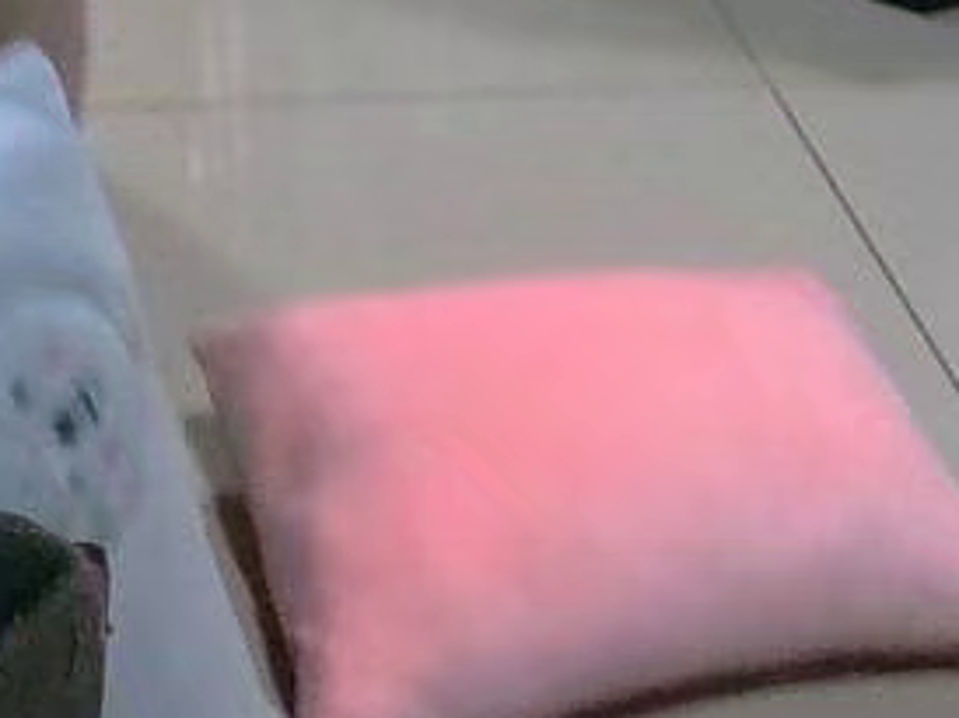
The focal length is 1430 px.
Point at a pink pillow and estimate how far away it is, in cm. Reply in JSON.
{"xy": [544, 495], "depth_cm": 62.0}
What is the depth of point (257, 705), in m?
0.473
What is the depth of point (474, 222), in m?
0.904
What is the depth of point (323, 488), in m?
0.621
